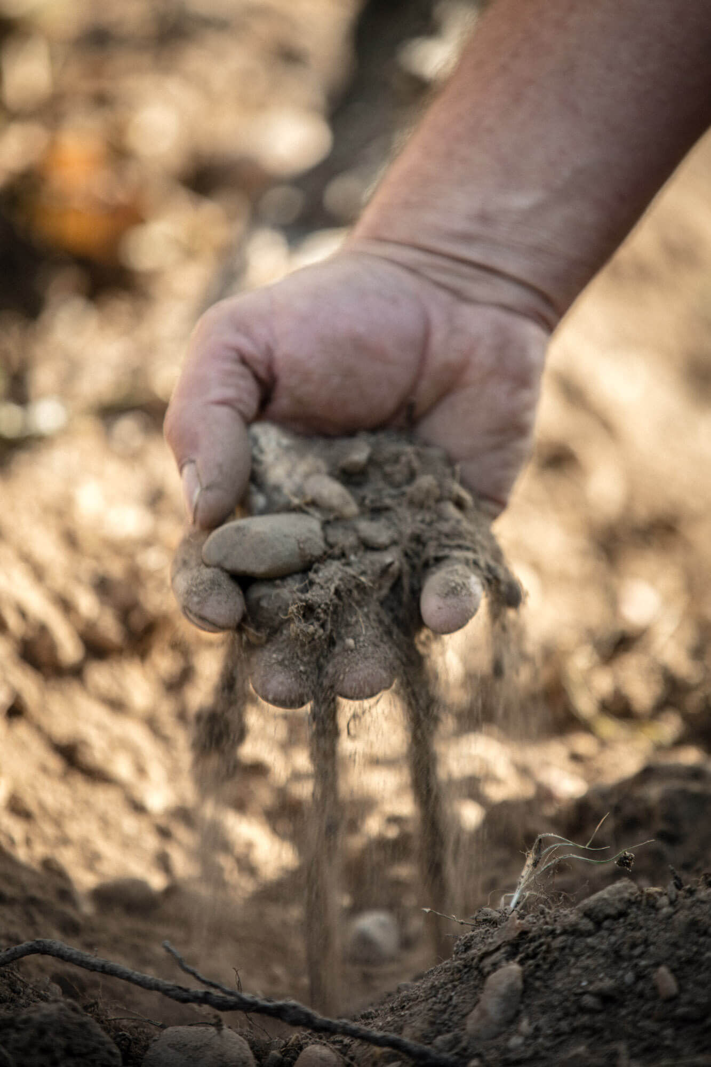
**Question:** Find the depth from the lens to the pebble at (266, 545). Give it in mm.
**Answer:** 256 mm.

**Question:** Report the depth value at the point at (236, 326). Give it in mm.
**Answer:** 292 mm.

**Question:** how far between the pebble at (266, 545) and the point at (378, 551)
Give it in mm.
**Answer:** 33 mm.

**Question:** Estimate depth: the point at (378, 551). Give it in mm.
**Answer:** 272 mm.

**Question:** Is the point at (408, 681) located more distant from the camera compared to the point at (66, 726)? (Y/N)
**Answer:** N.

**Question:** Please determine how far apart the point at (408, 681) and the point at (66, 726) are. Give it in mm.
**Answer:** 142 mm.

